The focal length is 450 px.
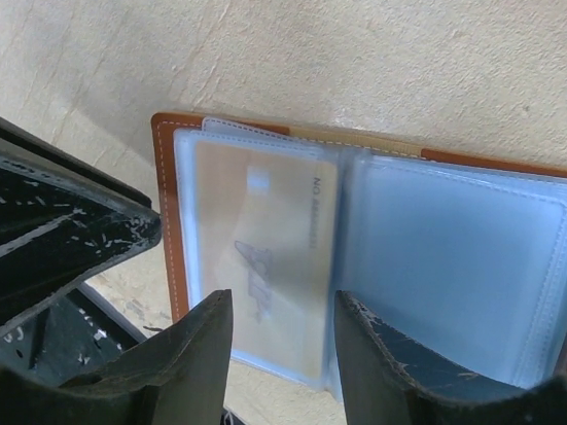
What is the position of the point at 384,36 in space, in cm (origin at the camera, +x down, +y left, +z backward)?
(-4.9, -2.8, -12.6)

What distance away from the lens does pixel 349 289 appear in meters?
0.149

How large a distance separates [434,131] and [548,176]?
0.106ft

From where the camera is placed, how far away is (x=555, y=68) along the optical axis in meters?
0.109

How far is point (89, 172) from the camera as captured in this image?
0.139 metres

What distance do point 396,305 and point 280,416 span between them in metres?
0.098

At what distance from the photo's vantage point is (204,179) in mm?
164

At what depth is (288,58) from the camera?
14.2 centimetres

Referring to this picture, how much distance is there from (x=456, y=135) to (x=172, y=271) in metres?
0.128

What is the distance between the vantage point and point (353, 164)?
133 millimetres

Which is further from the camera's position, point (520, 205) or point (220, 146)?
point (220, 146)

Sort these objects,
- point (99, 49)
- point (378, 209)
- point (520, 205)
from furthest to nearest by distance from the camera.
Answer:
point (99, 49)
point (378, 209)
point (520, 205)

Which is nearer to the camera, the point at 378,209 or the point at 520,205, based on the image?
the point at 520,205

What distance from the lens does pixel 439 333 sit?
134 mm

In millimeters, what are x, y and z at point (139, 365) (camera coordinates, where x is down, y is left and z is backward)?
(28, 26, -80)

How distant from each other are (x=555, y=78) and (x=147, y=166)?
148mm

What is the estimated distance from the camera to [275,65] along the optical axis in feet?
0.475

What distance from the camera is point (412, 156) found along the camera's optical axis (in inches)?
5.03

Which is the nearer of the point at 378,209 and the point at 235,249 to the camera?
the point at 378,209

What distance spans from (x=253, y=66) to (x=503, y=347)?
11.6 centimetres

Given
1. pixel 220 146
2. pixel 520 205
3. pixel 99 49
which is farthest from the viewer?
pixel 99 49

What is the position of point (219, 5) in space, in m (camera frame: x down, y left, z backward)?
(-0.067, 0.021, -0.147)

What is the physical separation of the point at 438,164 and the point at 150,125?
11.4 centimetres
